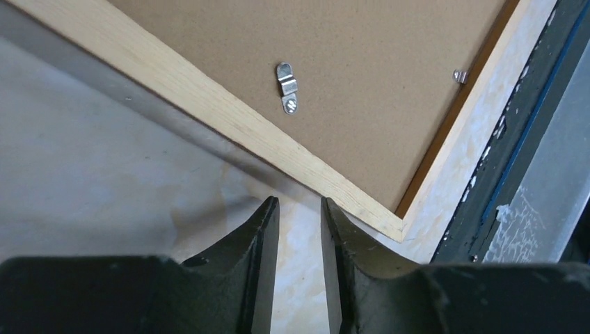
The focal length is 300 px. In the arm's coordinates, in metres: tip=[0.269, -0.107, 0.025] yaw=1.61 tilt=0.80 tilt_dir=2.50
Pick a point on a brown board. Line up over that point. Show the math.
Brown board: at (373, 56)
Going straight down, the gripper lands at: (282, 194)
Gap right in the picture: about 0.051 m
Gap up in the picture: about 0.073 m
Picture right, in the arm's axes = (cos(yaw), sin(yaw)) = (cos(1.61), sin(1.61)) = (-0.039, 0.999)
Picture up, in the arm's axes = (-sin(yaw), cos(yaw)) = (-0.999, -0.039)
Move = gap right * picture right + gap up * picture up = 0.051 * (-0.039, 0.999) + 0.073 * (-0.999, -0.039) = (-0.075, 0.048) m
Goal = tip + move = (0.269, -0.107) + (-0.075, 0.048) = (0.194, -0.059) m
Length of the move = sqrt((-0.075)^2 + 0.048^2) = 0.089 m
Lined up before moving (within 0.02 m)? 0.089 >= 0.02, so no
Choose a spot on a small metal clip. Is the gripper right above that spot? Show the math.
Small metal clip: at (287, 81)
Going straight down, the gripper lands at: (282, 194)
Gap right in the picture: about -0.002 m
Gap up in the picture: about 0.059 m
Picture right, in the arm's axes = (cos(yaw), sin(yaw)) = (cos(1.61), sin(1.61)) = (-0.039, 0.999)
Picture up, in the arm's axes = (-sin(yaw), cos(yaw)) = (-0.999, -0.039)
Move = gap right * picture right + gap up * picture up = -0.002 * (-0.039, 0.999) + 0.059 * (-0.999, -0.039) = (-0.059, -0.004) m
Goal = tip + move = (0.269, -0.107) + (-0.059, -0.004) = (0.210, -0.111) m
Length of the move = sqrt((-0.059)^2 + (-0.004)^2) = 0.059 m
Lined up (within 0.02 m)? 0.059 >= 0.02, so no
